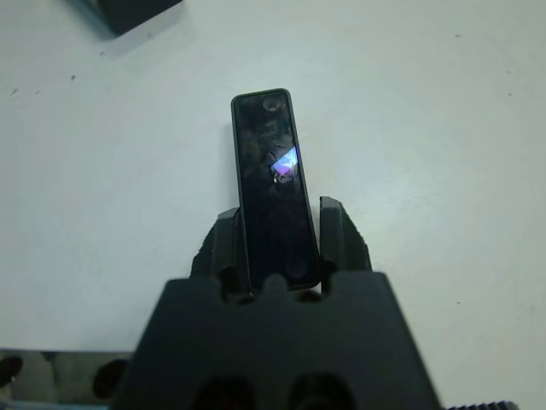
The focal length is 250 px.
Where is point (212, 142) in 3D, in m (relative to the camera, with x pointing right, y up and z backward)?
(-0.035, 0.039, -0.128)

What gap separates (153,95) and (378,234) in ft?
0.445

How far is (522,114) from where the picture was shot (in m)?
0.143

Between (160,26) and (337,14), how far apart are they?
0.105 metres

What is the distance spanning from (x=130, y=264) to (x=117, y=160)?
0.052 m

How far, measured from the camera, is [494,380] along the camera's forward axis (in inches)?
4.26

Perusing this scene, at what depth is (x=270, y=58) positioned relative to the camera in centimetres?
14.3

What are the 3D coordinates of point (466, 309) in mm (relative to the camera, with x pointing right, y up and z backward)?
(84, -41, -115)

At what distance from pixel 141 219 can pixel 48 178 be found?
5.0 centimetres

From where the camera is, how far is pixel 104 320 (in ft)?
0.348

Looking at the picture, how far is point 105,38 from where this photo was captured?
14.0cm

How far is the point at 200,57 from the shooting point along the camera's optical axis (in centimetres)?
14.1

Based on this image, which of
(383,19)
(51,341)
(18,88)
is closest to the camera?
(51,341)

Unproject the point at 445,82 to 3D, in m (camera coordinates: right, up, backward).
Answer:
(0.095, 0.079, -0.145)

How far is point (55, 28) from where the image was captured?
5.53 inches

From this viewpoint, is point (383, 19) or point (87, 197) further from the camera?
point (383, 19)

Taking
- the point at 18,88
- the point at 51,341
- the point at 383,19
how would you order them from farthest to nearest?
1. the point at 383,19
2. the point at 18,88
3. the point at 51,341

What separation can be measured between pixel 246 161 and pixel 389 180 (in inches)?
2.86

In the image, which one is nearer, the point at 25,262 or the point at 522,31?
the point at 25,262

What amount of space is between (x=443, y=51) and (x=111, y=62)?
7.55 inches

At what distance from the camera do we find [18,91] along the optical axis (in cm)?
12.9

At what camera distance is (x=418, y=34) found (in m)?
0.153
